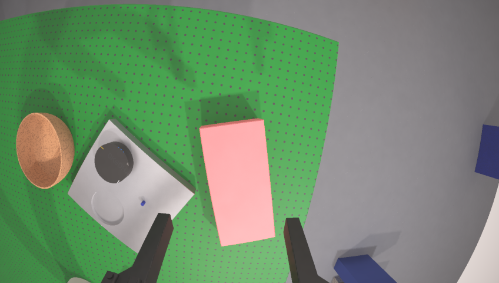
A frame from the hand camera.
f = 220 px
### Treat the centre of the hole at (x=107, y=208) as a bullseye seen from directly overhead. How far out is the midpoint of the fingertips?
6.2 inches

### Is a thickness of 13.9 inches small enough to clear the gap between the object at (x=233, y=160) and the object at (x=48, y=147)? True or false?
false

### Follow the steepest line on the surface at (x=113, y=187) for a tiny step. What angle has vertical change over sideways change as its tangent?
0 degrees

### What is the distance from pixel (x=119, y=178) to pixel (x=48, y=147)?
5.4 inches

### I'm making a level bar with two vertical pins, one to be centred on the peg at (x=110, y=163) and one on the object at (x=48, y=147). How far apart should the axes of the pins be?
4.6 inches

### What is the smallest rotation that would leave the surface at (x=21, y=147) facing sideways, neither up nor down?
2 degrees

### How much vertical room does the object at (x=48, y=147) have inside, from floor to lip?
1.2 inches

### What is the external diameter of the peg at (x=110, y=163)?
1.8 inches

